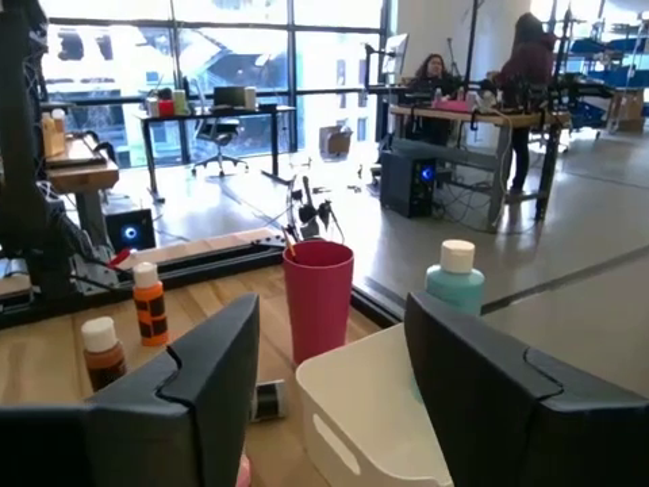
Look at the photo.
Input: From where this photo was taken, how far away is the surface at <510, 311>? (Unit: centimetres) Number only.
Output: 229.2
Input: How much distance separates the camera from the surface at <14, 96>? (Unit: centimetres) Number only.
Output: 49.8
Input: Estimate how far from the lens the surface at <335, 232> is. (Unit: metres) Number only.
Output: 3.001
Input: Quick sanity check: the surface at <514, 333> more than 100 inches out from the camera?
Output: No.
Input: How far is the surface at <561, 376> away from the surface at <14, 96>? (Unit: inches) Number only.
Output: 24.5
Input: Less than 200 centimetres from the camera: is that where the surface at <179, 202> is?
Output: No.
